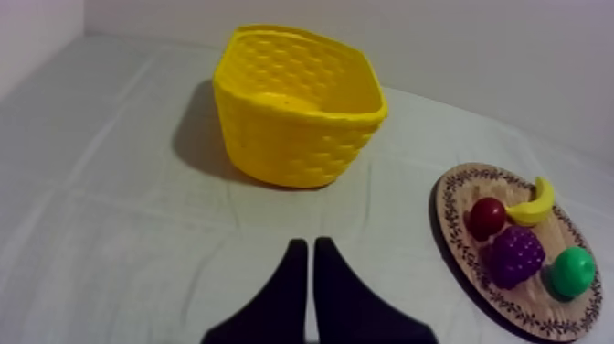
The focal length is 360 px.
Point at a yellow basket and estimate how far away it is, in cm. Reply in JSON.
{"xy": [312, 134], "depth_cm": 34.3}
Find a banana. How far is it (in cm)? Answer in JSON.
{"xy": [527, 213], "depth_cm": 45.1}
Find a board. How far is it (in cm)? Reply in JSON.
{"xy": [557, 319], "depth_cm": 33.3}
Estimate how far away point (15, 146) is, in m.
0.342
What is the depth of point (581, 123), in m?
0.753
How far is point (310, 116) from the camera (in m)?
0.327
